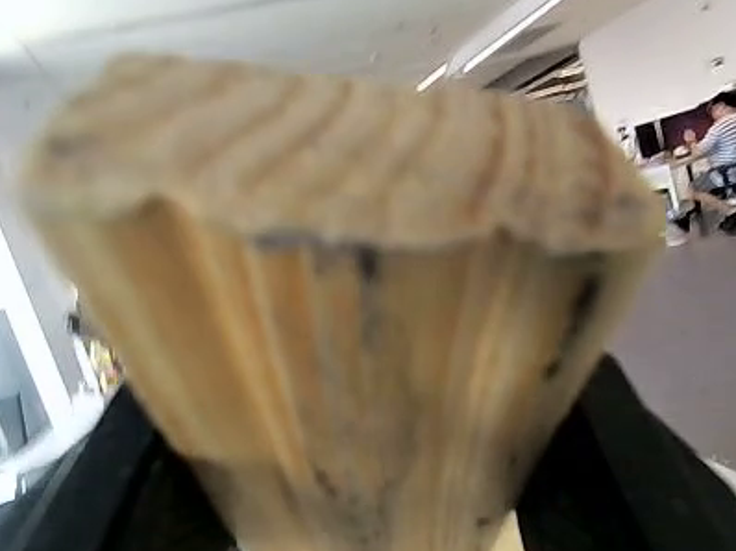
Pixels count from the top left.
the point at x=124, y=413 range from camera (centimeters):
6.6
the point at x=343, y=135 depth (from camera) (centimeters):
6.0
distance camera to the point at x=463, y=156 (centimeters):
5.8
